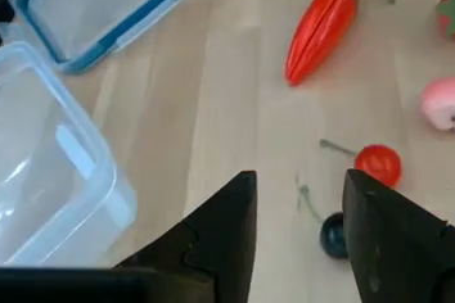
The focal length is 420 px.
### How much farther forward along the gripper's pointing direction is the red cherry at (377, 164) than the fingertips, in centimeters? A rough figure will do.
About 10 centimeters.

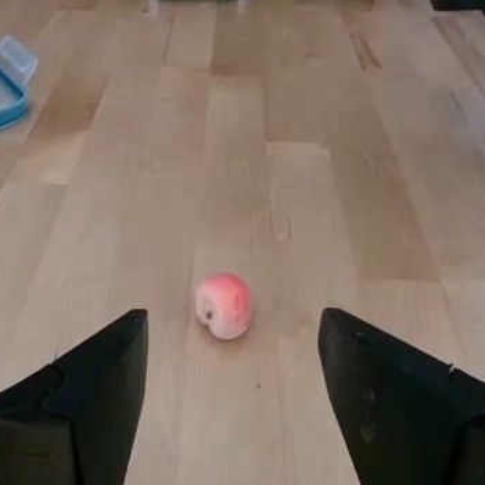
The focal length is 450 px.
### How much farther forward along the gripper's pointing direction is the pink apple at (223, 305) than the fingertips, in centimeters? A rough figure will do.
About 10 centimeters.

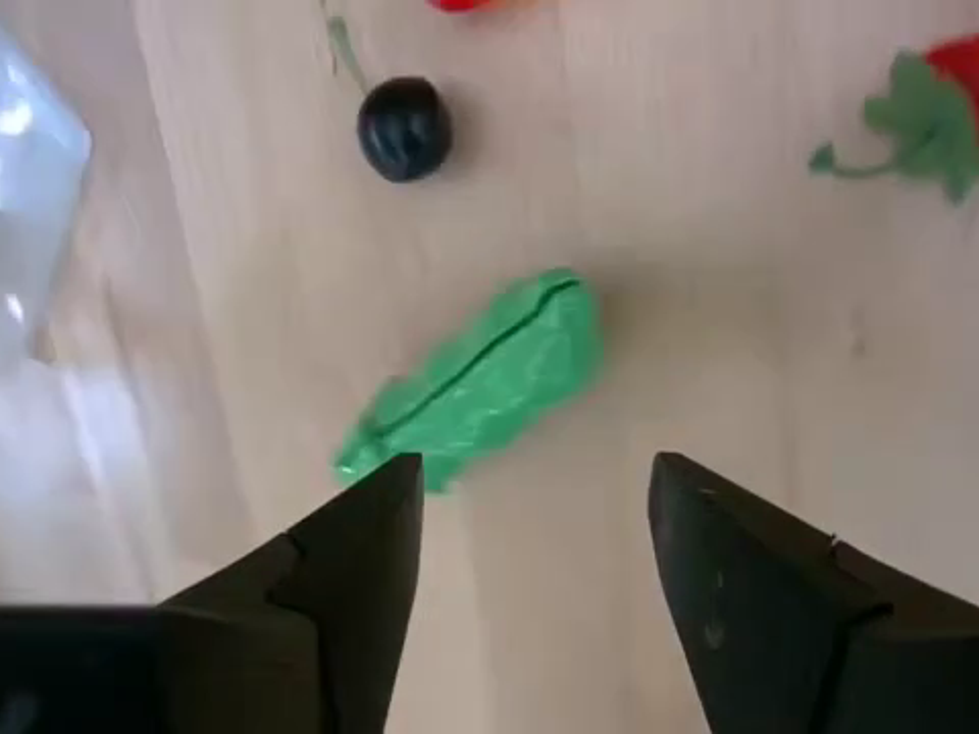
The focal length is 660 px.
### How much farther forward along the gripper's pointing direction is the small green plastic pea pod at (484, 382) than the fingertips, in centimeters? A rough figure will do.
About 5 centimeters.

